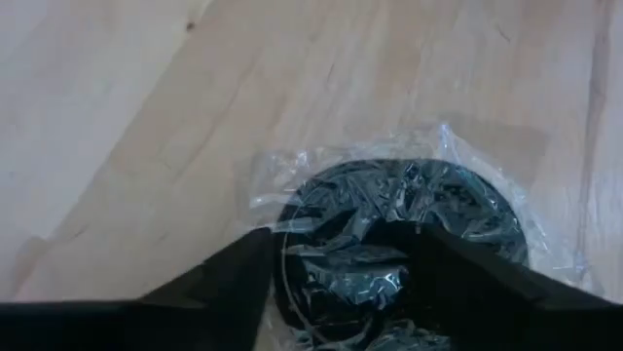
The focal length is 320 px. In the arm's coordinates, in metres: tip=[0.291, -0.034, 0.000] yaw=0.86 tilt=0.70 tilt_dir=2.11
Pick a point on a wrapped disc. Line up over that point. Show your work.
Wrapped disc: at (404, 254)
Spot straight below the gripper: (343, 233)
Error right in the image ≈ 0.016 m
Error up in the image ≈ -0.008 m
Image right, in the arm's axes = (cos(yaw), sin(yaw)) = (cos(0.86), sin(0.86)) = (0.652, 0.758)
Image up, in the arm's axes = (-sin(yaw), cos(yaw)) = (-0.758, 0.652)
Move = error right · image right + error up · image up = 0.016 · (0.652, 0.758) + (-0.008) · (-0.758, 0.652) = (0.016, 0.007) m
New position = tip + move = (0.291, -0.034) + (0.016, 0.007) = (0.307, -0.027) m
Length of the move = √(0.016² + 0.007²) = 0.017 m
Already lined up (within 0.02 m)? 0.017 < 0.02, so yes
